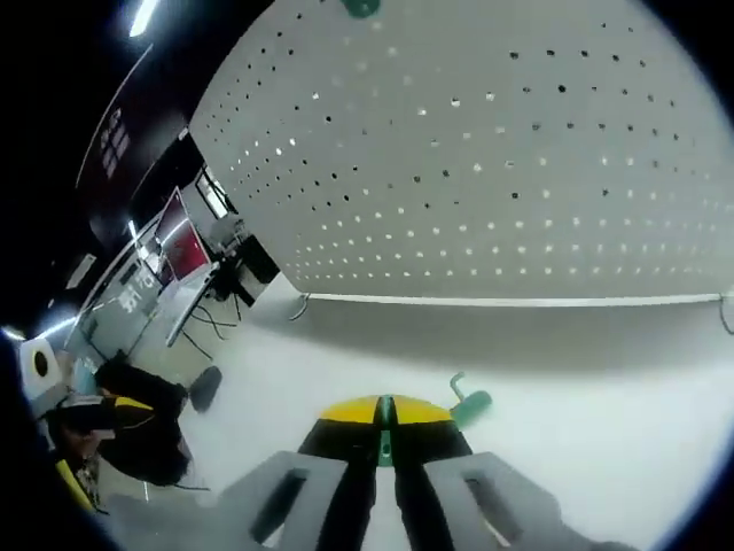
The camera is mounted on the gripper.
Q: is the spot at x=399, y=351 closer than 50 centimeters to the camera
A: yes
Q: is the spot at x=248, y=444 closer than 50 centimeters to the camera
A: yes
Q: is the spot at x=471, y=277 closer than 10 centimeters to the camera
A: no
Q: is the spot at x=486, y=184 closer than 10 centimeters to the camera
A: no
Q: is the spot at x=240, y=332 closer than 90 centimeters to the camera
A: yes
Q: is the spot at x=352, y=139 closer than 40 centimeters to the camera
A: yes
